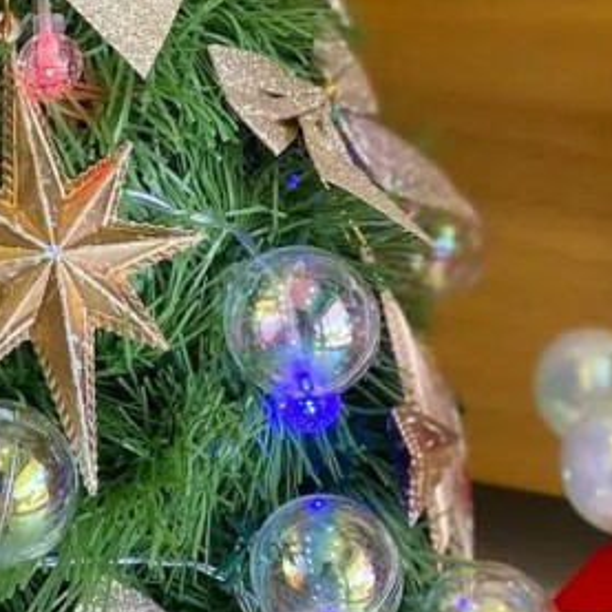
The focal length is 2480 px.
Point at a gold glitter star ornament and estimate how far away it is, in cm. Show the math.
Position in the image: (47, 264)
Edge pixels: (7, 69), (96, 484)
Size in the image = sqrt((96 - 7)^2 + (484 - 69)^2) = 424 px
True size ≈ 10.9 cm
Distance = focal length * true size / size in the image = 2480 * 10.9 / 424 = 63.8 cm
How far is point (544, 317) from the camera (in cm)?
92.4
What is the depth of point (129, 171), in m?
0.658
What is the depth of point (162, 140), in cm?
65.8
